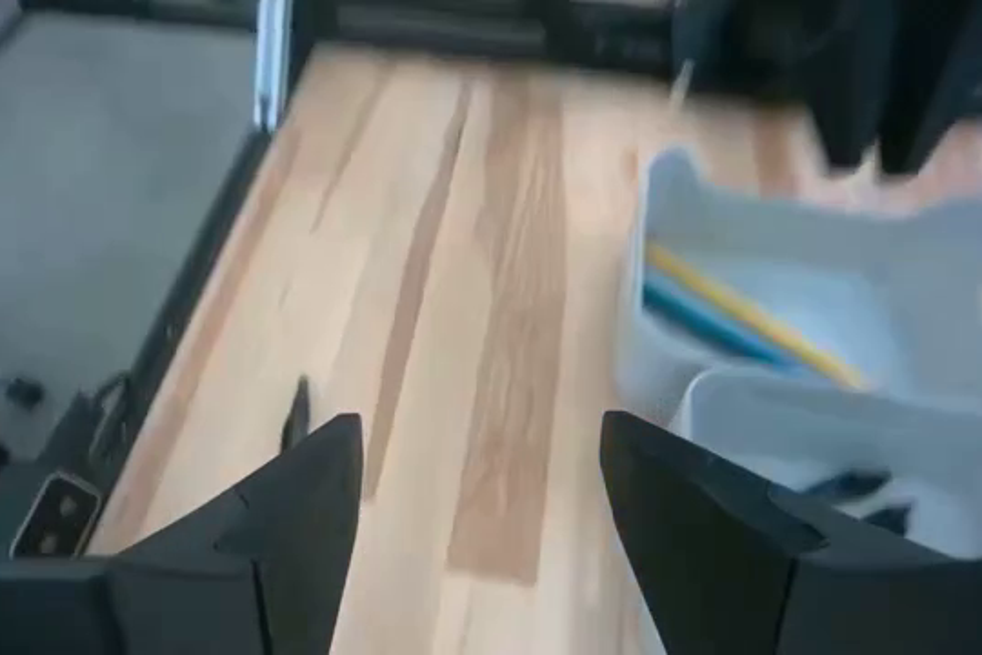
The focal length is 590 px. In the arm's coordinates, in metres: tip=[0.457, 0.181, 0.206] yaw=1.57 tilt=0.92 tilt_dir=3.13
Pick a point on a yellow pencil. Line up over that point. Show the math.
Yellow pencil: at (701, 284)
Spot straight below the gripper: (441, 600)
Gap right in the image ≈ 0.170 m
Gap up in the image ≈ 0.185 m
Image right, in the arm's axes = (cos(yaw), sin(yaw)) = (cos(1.57), sin(1.57)) = (0.001, 1.000)
Image up, in the arm's axes = (-sin(yaw), cos(yaw)) = (-1.000, 0.001)
Move = gap right × image right + gap up × image up = 0.170 × (0.001, 1.000) + 0.185 × (-1.000, 0.001) = (-0.185, 0.170) m
Goal = tip + move = (0.457, 0.181) + (-0.185, 0.170) = (0.272, 0.351) m
Length of the move = √((-0.185)² + 0.170²) = 0.251 m
Lined up already (within 0.02 m)? 0.251 ≥ 0.02, so no
